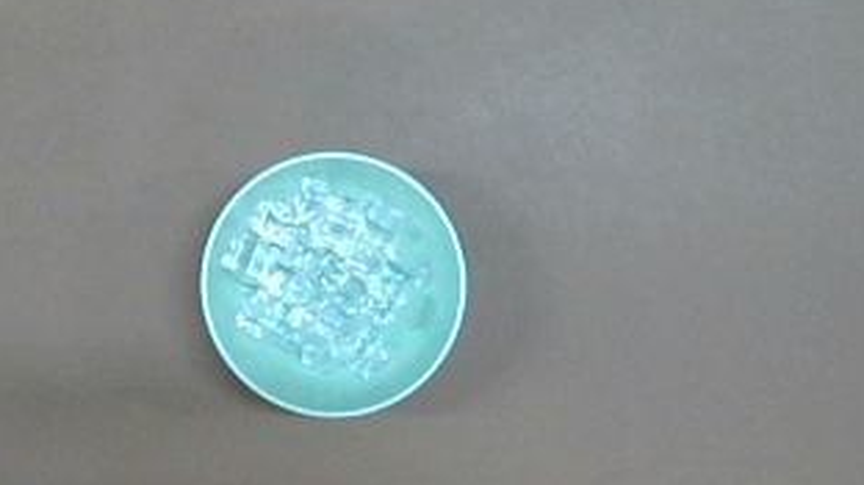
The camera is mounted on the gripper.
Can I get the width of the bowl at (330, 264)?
Approximately 13.8 cm
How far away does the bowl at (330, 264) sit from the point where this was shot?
Approximately 56.9 cm
